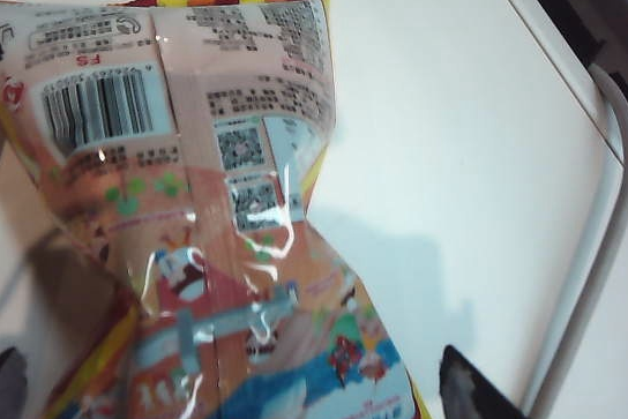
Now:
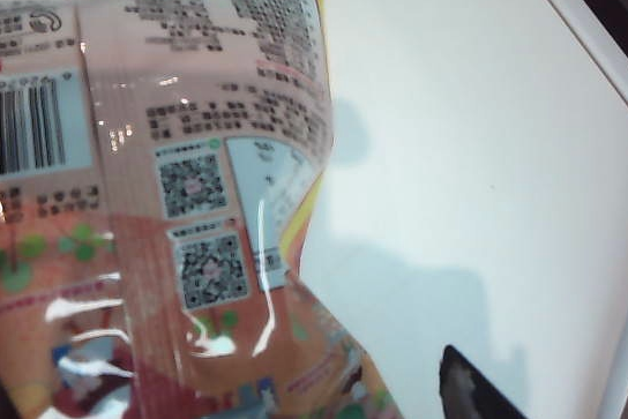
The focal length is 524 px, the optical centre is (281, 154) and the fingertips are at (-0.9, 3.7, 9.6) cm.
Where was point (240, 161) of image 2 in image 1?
[273, 132]
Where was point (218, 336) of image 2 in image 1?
[260, 251]
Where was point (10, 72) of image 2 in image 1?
[107, 63]
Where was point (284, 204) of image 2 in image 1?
[299, 167]
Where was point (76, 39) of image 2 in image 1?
[152, 40]
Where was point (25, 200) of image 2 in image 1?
[129, 155]
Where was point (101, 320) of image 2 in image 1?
[184, 236]
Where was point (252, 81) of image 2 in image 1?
[279, 74]
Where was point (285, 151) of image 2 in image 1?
[304, 126]
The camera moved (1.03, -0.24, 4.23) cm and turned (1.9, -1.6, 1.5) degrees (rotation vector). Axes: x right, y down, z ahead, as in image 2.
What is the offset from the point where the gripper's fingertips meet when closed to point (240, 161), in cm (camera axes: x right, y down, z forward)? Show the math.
In image 1: (273, 132)
Lens distortion: small
Corrected for the turn = (273, 132) rotated by (-1.9, 1.6, -1.5) degrees = (287, 149)
Disparity in x = 287 − 240 = 47 px
Pixels from centre = 287 − 281 = 6 px
Depth = (focal length × move right − pixels from centre × move ahead) / disparity = (524 × 1.03 − 6 × 4.23) / 47 = (539.72 − 25.38) / 47 = 514.34 / 47 = 10.9 cm
Right of the camera = (x − centre x) × depth / focal length = (240 − 281) × 10.9 / 524 = -0.9 cm
Down from the camera = (y − centre y) × depth / focal length = (161 − 154) × 10.9 / 524 = 0.1 cm
Offset = (right, down, depth) − fingertips = (-0.9, 0.1, 10.9) − (-0.9, 3.7, 9.6) = (0.0, -3.6, 1.3) cm
Between the fingers? no
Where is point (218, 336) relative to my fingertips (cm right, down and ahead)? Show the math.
In image 1: (260, 251)
Lens distortion: small
Corrected for the turn = (260, 251) rotated by (-1.9, 1.6, -1.5) degrees = (277, 269)
Disparity in y = 269 − 336 = -67 px
Pixels from centre = 269 − 154 = 115 px
Depth = (focal length × move down − pixels from centre × move ahead) / disparity = (524 × (-0.24) − 115 × 4.23) / (-67) = (-125.76 − 486.45) / (-67) = -612.21 / (-67) = 9.1 cm
Right of the camera = (x − centre x) × depth / focal length = (218 − 281) × 9.1 / 524 = -1.1 cm
Down from the camera = (y − centre y) × depth / focal length = (336 − 154) × 9.1 / 524 = 3.2 cm
Offset = (right, down, depth) − fingertips = (-1.1, 3.2, 9.1) − (-0.9, 3.7, 9.6) = (-0.2, -0.5, -0.5) cm
Between the fingers? yes
